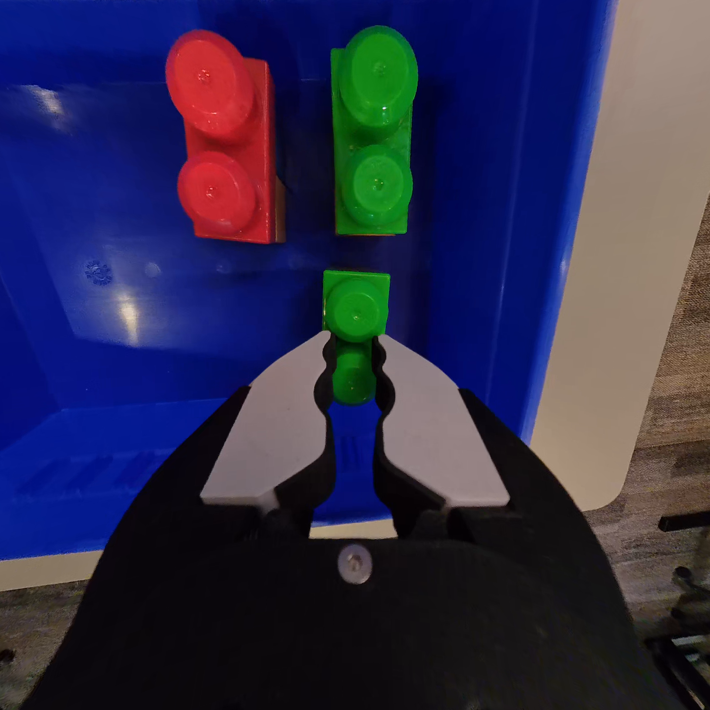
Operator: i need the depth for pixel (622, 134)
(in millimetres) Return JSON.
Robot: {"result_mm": 177}
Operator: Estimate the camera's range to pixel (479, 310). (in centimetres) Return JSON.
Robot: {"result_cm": 14.5}
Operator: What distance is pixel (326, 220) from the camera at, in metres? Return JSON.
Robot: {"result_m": 0.180}
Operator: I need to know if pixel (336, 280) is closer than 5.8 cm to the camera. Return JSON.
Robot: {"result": false}
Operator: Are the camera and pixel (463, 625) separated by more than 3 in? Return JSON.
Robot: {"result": false}
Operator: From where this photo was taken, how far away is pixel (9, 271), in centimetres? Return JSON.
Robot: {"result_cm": 17.7}
